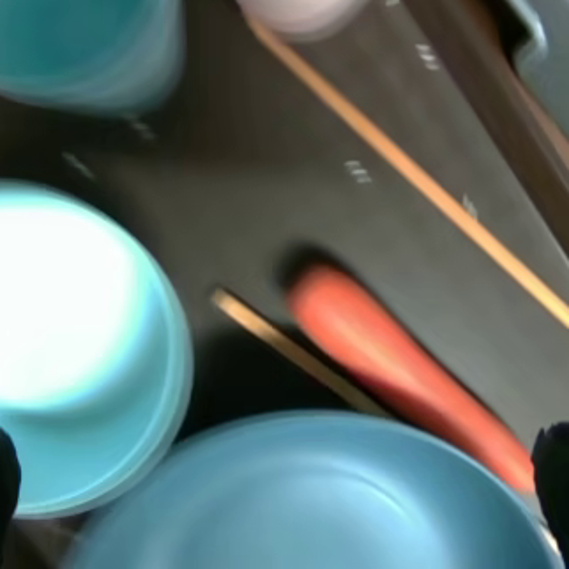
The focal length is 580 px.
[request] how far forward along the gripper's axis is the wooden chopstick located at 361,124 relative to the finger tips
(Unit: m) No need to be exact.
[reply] Around 0.18 m to go.
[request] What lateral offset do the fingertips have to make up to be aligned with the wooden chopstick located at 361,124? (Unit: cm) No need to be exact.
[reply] About 4 cm right.
